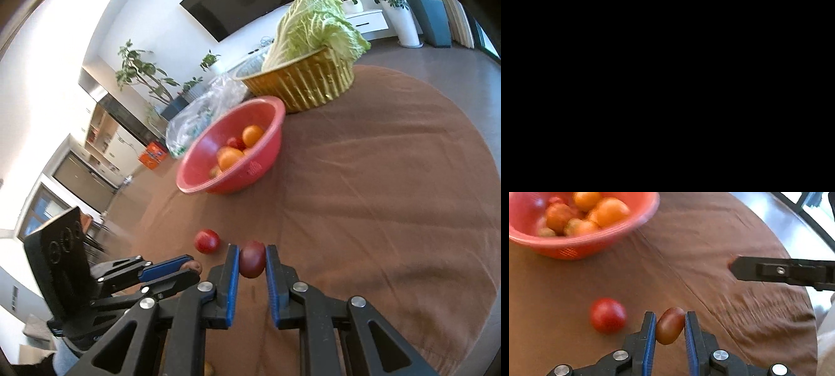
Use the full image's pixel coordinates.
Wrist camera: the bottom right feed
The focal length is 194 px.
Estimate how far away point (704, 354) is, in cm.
8.3
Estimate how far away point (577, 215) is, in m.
0.24
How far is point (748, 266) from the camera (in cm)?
13.8
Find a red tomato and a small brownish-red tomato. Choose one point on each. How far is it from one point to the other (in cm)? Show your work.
Red tomato: pixel (608, 315), depth: about 14.2 cm
Small brownish-red tomato: pixel (670, 326), depth: about 11.5 cm
Offset in the image plane: about 4.9 cm
Depth offset = 14.2 - 11.5 = 2.7 cm
Straight-line distance = sqrt(offset in the image plane^2 + depth offset^2) = sqrt(4.9^2 + 2.7^2) = 5.6 cm
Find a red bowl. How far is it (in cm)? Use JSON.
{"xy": [528, 237], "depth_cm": 13.0}
